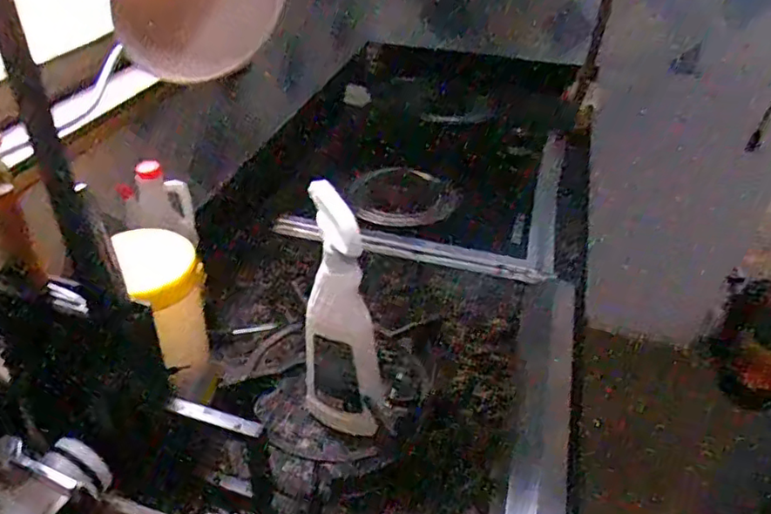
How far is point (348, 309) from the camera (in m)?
0.566
